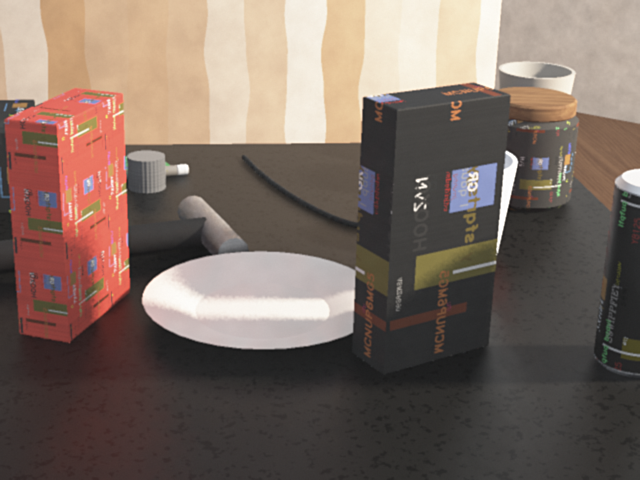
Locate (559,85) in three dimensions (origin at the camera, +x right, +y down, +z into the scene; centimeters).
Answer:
(23.6, -15.2, 115.2)

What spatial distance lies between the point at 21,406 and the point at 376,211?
257 mm

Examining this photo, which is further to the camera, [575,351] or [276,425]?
[575,351]

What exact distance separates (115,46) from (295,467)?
90.3 cm

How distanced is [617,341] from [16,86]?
3.052 feet

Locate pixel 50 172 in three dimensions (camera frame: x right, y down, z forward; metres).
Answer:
(-0.178, -0.045, 0.774)

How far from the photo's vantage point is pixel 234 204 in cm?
109.7

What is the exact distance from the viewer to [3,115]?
1.083 metres

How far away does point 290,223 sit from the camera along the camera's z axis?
1.053 metres

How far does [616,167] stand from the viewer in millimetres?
3565

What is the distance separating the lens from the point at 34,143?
30.31 inches

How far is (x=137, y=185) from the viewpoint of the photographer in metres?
1.119

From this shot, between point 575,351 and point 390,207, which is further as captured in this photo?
point 575,351

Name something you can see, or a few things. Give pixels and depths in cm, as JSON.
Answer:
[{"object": "jar", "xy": [541, 147], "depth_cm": 107.1}, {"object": "cap", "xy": [146, 171], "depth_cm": 111.2}]

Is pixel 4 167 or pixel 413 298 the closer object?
pixel 413 298

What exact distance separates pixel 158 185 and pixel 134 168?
1.11 inches

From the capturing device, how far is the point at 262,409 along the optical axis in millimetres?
738

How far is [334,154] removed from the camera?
125.5cm
